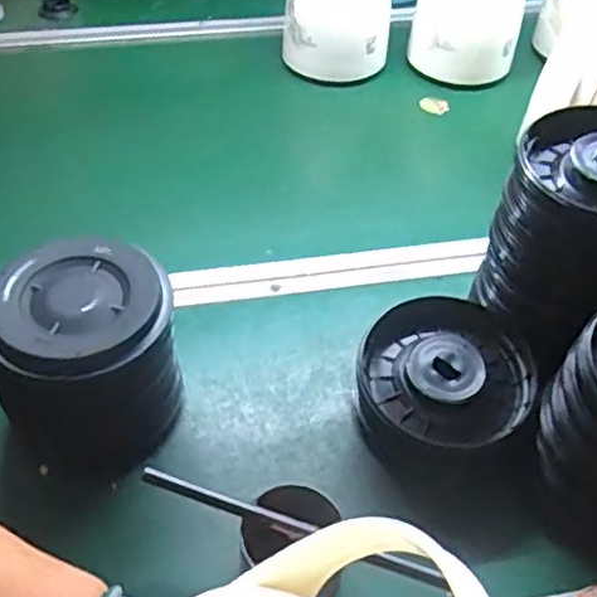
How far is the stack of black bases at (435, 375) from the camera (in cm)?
59.0
